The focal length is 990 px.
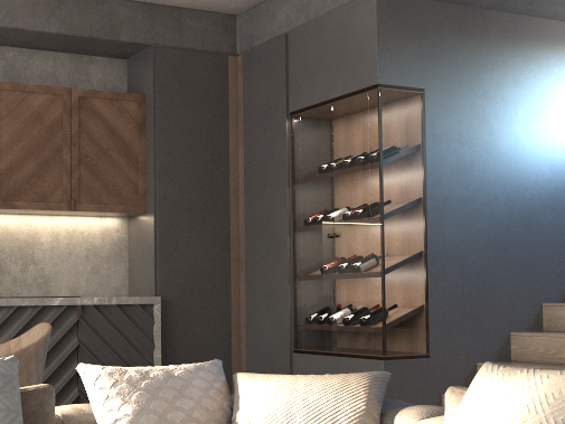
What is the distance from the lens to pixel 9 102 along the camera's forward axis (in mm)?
6640

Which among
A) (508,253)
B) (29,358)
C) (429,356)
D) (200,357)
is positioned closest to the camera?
(29,358)

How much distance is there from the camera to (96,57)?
7364 mm

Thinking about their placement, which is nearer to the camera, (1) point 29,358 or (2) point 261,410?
(2) point 261,410

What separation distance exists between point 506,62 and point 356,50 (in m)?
1.04

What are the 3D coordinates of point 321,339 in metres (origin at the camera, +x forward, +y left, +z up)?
(6.36, -0.25, -0.82)

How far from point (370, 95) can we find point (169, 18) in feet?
6.27

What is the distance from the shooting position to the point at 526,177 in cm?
647

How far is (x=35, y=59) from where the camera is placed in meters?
7.11

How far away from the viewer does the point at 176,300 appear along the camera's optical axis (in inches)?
275

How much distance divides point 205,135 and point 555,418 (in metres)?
5.28

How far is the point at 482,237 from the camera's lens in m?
6.25

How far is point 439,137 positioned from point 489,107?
1.52 feet

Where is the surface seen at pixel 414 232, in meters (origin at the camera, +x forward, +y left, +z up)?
(5.97, -0.79, -0.12)

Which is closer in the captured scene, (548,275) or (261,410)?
(261,410)

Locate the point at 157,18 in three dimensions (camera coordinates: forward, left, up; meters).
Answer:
(7.11, 0.90, 1.39)

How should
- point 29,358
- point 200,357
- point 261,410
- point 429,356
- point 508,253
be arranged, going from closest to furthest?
point 261,410 → point 29,358 → point 429,356 → point 508,253 → point 200,357

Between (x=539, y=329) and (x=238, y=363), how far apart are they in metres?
2.14

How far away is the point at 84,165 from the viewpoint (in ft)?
22.6

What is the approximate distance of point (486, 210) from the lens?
6.27 meters

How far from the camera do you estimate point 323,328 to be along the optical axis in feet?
20.8

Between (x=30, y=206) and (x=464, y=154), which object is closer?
(x=464, y=154)

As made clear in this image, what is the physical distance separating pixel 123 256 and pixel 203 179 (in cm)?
85
